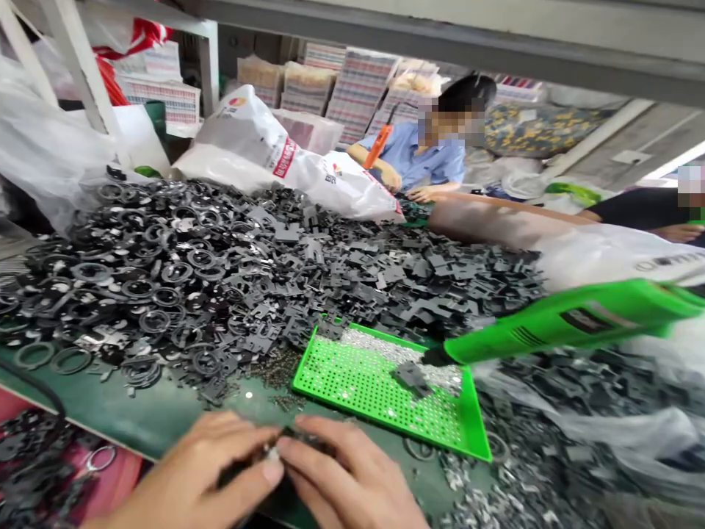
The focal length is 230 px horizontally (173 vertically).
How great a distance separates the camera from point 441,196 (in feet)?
2.237

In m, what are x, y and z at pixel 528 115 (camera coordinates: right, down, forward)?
(1.144, -1.366, 1.961)

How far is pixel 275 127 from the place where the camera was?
1.831 feet

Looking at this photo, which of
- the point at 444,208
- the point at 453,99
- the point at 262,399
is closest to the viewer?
the point at 262,399

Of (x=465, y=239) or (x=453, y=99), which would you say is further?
(x=453, y=99)

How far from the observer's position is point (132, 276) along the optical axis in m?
0.246

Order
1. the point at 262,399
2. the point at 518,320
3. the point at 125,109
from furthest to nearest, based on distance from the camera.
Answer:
the point at 125,109 → the point at 262,399 → the point at 518,320

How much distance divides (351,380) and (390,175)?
951mm

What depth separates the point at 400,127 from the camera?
1.095m

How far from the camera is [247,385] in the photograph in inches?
11.70

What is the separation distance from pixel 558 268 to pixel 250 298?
0.532m

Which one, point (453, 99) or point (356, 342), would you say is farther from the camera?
point (453, 99)

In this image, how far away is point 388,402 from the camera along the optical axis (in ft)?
1.169

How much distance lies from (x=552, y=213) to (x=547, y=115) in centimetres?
194.9

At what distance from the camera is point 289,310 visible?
1.139 ft

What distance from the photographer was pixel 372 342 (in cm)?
41.6

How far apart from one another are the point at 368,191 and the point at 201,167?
43.6 cm

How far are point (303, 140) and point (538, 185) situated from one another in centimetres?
188.5

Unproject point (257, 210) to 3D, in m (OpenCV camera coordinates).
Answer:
(-0.191, -0.146, 0.431)

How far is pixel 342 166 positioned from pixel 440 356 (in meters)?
0.733

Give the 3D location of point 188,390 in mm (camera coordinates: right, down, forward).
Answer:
(-206, 213, 255)

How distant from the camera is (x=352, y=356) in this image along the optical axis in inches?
15.23

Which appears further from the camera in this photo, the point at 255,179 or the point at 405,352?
the point at 255,179
